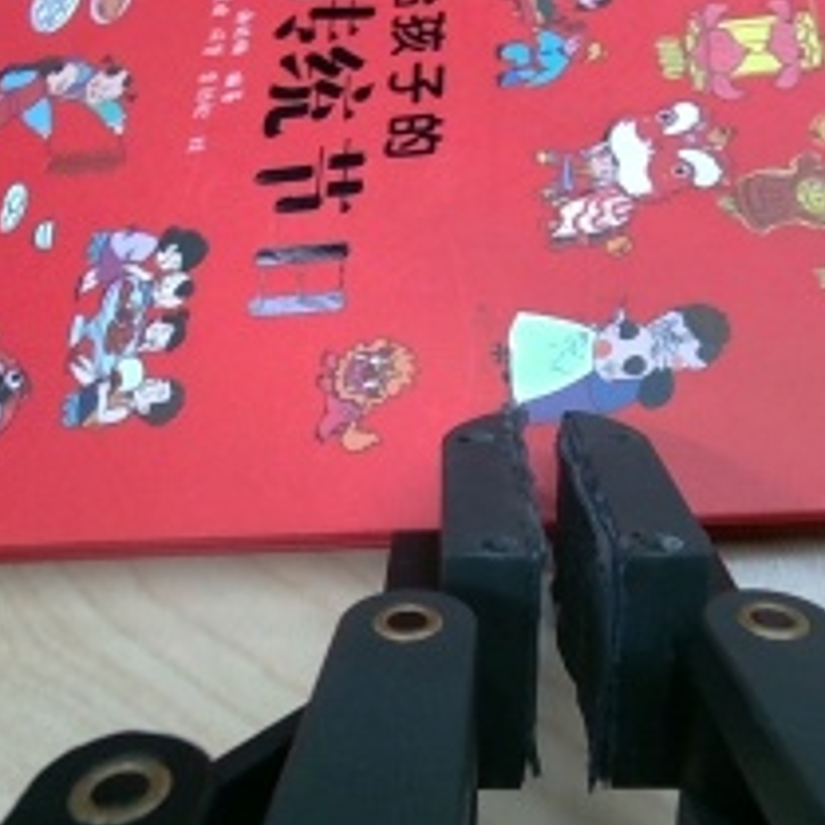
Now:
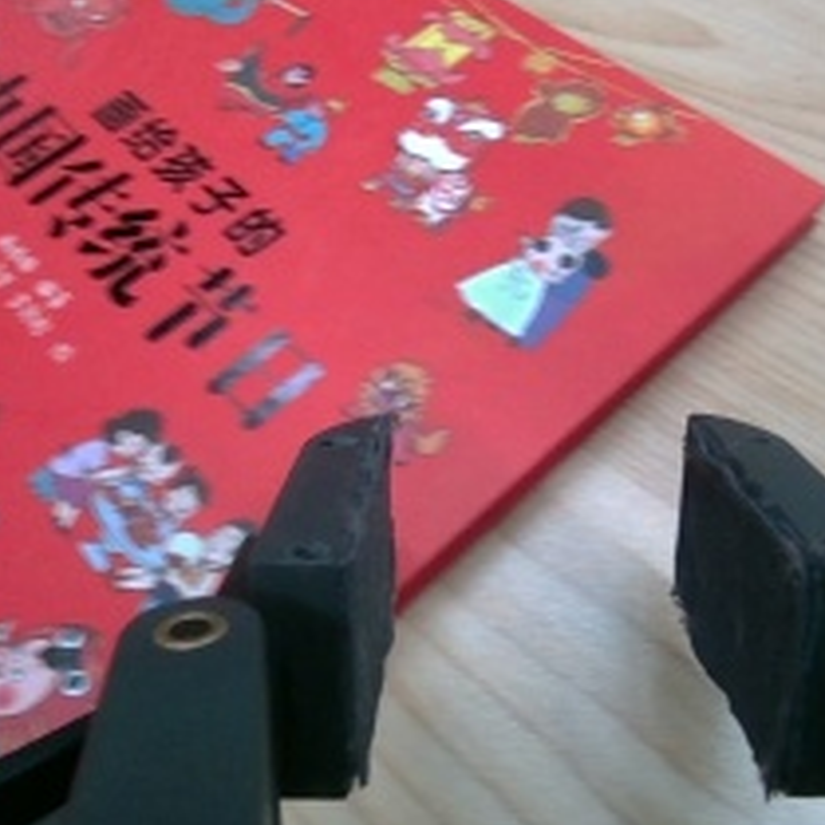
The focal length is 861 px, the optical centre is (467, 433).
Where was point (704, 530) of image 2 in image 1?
on the gripper
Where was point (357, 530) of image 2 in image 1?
on the gripper
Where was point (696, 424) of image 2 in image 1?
on the gripper
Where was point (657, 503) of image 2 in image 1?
out of view
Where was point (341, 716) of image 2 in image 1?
on the gripper
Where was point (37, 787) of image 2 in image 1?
on the gripper
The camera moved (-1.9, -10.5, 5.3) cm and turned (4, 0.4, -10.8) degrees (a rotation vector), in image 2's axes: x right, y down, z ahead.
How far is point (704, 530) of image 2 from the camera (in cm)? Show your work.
Match in image 1: it moves with the camera, so can't triangulate
Depth ≈ 9.1 cm
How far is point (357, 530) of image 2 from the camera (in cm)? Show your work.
Match in image 1: it moves with the camera, so can't triangulate
Depth ≈ 7.4 cm
